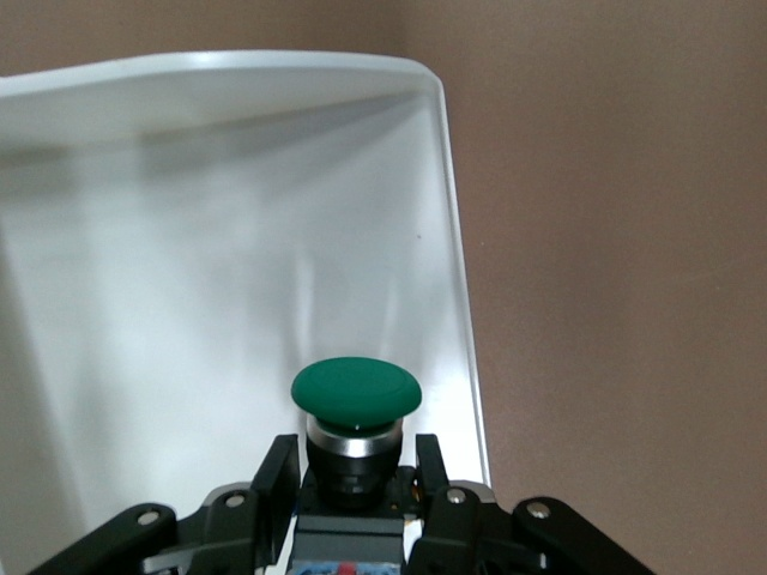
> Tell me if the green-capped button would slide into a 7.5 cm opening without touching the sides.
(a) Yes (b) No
a
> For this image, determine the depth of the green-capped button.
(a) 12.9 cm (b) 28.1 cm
a
